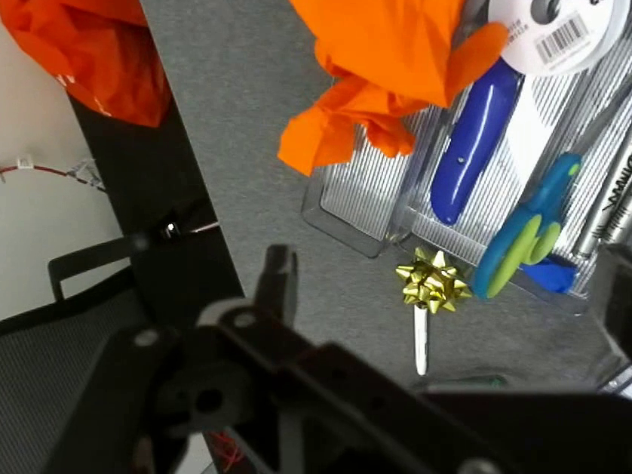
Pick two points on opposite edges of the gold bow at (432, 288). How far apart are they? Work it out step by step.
True span ~ 6.1 cm
Edge pixels: (411, 262), (452, 312)
Span in pixels = sqrt((452 - 411)**2 + (312 - 262)**2) = 65 px
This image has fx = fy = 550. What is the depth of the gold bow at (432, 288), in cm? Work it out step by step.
Distance = focal length * true span / span in pixels = 550 * 6.1 / 65 = 51.6 cm
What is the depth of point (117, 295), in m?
1.201
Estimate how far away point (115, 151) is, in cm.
168.9
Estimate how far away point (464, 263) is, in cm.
47.6
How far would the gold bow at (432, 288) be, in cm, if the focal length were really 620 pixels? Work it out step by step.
Distance = focal length * true span / span in pixels = 620 * 6.1 / 65 = 58.2 cm
